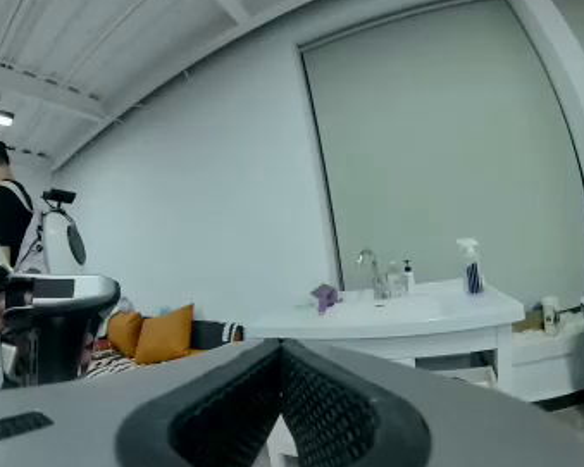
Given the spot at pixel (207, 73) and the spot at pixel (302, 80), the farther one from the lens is the spot at pixel (207, 73).
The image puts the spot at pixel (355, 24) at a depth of 1.49 metres.
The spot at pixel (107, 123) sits 2.37 metres from the camera.
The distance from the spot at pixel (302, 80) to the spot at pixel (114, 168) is 2.23 metres.
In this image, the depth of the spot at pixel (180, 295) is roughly 1.94 metres.
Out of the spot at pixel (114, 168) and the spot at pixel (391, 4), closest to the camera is the spot at pixel (391, 4).
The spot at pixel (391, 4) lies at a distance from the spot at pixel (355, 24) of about 0.29 metres.
